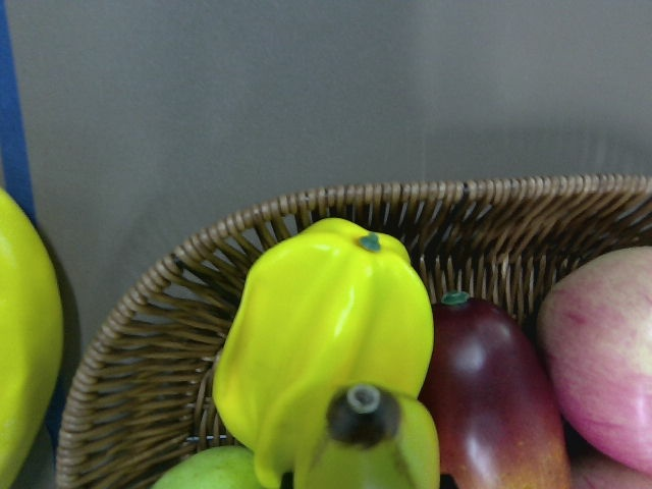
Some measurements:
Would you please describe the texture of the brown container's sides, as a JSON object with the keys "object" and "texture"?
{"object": "brown container", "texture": "woven"}
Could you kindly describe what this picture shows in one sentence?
A brown wicker basket on a grey surface holds colourful fruit, including a ribbed yellow one, a dark red one and a pink one, with another yellow item at the left edge.
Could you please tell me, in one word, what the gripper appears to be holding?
Banana
Find the distance between point (10, 375) and the camera. Use mm. A rough figure will do. Number only.
175
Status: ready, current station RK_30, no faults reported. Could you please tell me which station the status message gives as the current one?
Station RK_30
distance from camera to point (291, 33)? Use mm. A rough figure will do. Number only.
189
Tell me how far into the scene the dark red mango at (489, 406) sits, measured from the camera. Use mm. A rough figure will do. Number only.
160
